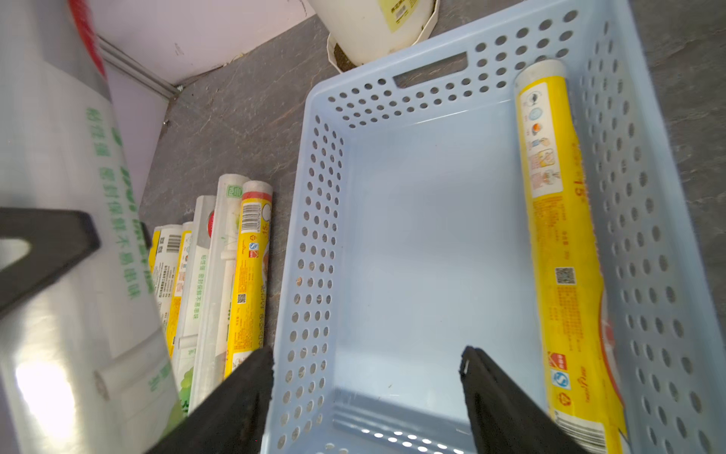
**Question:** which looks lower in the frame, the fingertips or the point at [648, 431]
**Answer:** The point at [648, 431].

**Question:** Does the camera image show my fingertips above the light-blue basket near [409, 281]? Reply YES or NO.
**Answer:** NO.

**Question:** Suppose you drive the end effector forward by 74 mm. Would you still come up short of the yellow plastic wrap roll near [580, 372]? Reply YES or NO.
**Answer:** NO.

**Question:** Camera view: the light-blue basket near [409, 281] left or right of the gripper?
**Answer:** Right.

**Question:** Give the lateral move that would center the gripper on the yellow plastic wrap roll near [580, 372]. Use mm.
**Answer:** Right: 132 mm.

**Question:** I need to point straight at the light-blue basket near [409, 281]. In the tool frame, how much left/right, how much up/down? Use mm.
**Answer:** Right: 45 mm and down: 75 mm.

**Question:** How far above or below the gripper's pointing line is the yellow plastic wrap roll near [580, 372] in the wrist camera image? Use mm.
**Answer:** Down: 59 mm.

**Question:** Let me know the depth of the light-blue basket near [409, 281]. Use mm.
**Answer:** 255 mm.

